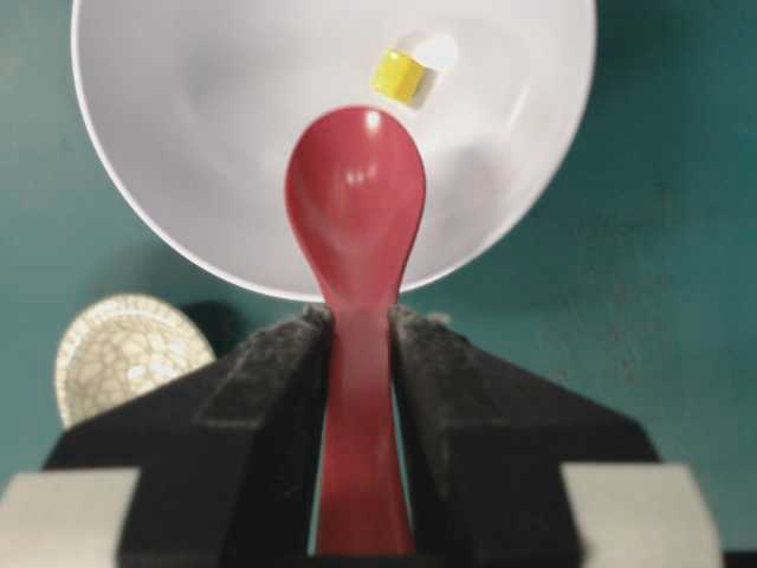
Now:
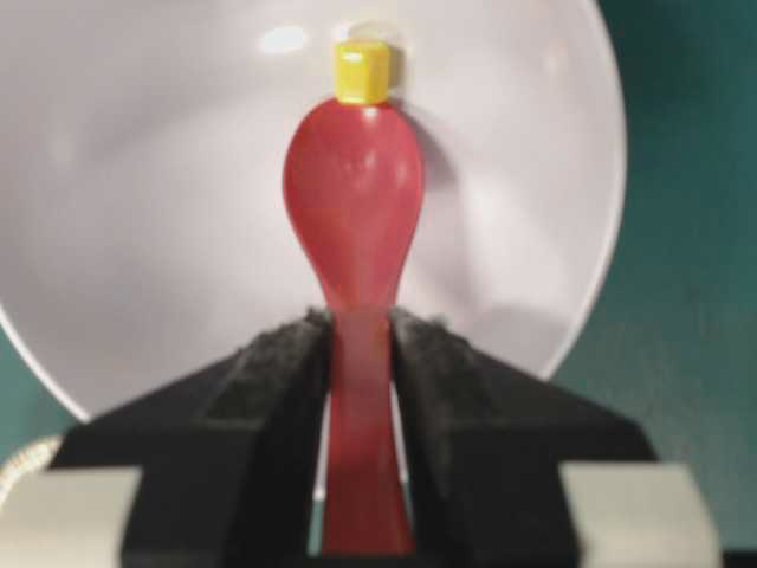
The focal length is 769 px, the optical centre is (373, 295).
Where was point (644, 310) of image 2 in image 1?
[626, 179]
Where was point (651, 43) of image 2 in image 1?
out of view
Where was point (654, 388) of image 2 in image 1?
[635, 248]
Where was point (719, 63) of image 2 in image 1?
out of view
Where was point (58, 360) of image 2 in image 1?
[141, 173]
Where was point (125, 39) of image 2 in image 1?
out of view
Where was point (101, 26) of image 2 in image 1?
out of view
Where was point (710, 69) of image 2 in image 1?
out of view
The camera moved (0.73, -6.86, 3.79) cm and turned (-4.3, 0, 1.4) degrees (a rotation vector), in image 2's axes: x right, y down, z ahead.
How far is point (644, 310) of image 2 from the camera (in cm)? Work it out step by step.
Match in image 1: (626, 179)
Lens distortion: small
With the camera's turn undone = (626, 179) rotated by (4.3, 0, -1.4) degrees = (626, 113)
Shift in y = 113 - 310 = -197 px
Pixels from centre = 113 - 295 = -182 px
Depth = (focal length × move down - pixels from centre × move ahead) / shift = (769 × (-6.86) - (-182) × 3.79) / (-197) = (-5275.34 - (-689.78)) / (-197) = -4585.56 / (-197) = 23.3 cm
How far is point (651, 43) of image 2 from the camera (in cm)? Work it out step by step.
Match in image 1: out of view, so can't triangulate
Depth ≈ 21.8 cm
